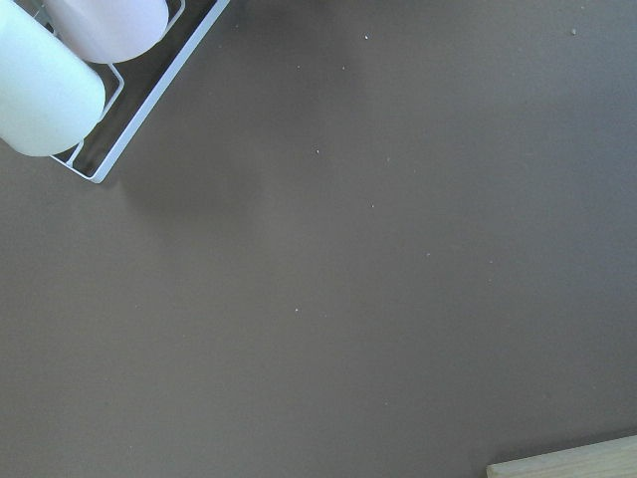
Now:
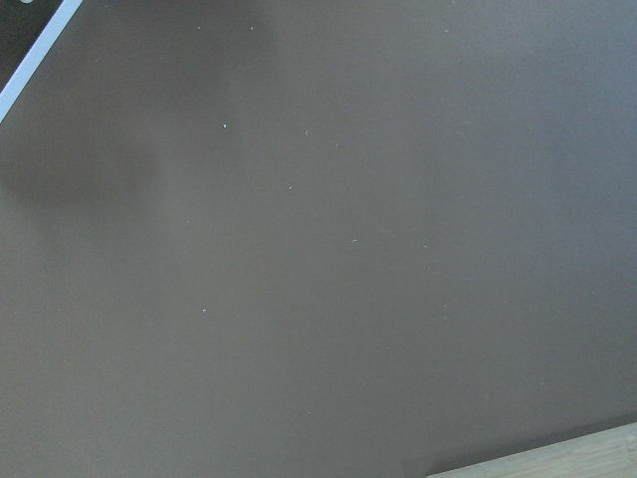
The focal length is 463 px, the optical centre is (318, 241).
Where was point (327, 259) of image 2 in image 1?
[405, 269]
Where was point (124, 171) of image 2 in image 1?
[233, 187]
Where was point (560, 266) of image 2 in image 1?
[613, 283]
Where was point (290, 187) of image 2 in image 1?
[373, 206]
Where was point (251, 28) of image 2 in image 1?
[343, 68]
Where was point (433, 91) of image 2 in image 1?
[501, 126]
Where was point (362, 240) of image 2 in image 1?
[436, 254]
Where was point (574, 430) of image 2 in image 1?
[623, 431]
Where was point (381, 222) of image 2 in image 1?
[453, 239]
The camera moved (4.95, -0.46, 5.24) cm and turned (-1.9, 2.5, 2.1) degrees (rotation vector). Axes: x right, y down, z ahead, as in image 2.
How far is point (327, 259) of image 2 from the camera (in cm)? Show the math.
In image 1: (405, 269)
Lens distortion: small
Without the rotation = (405, 269) rotated by (1.9, -2.5, -2.1) degrees = (385, 251)
Disparity in x = 385 - 327 = 58 px
Pixels from centre = 385 - 318 = 67 px
Depth = (focal length × move right - pixels from centre × move ahead) / disparity = (463 × 4.95 - 67 × 5.24) / 58 = (2291.85 - 351.08) / 58 = 1940.77 / 58 = 33.5 cm
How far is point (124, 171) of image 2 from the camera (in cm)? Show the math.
In image 1: (233, 187)
Lens distortion: small
Without the rotation = (233, 187) rotated by (1.9, -2.5, -2.1) degrees = (209, 174)
Disparity in x = 209 - 124 = 85 px
Pixels from centre = 209 - 318 = -109 px
Depth = (focal length × move right - pixels from centre × move ahead) / disparity = (463 × 4.95 - (-109) × 5.24) / 85 = (2291.85 - (-571.16)) / 85 = 2863.01 / 85 = 33.7 cm
